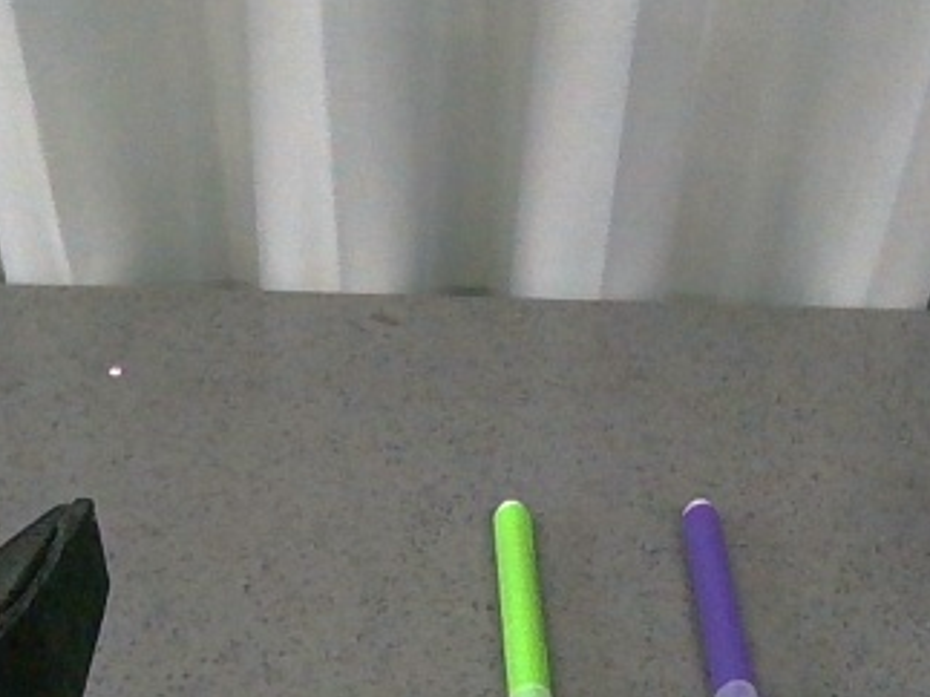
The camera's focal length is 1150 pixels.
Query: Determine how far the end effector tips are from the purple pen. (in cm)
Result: 36.6 cm.
